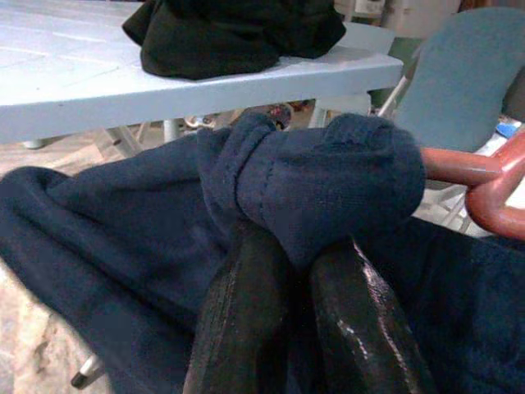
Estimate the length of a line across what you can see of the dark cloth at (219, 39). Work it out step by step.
Real size ~ 34.1 cm
Opposite edges: (133, 39), (338, 39)
Apparent size = 338 - 133 = 205 px
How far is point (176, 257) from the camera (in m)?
0.111
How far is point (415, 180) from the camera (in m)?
0.068
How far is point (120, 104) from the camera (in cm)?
38.8
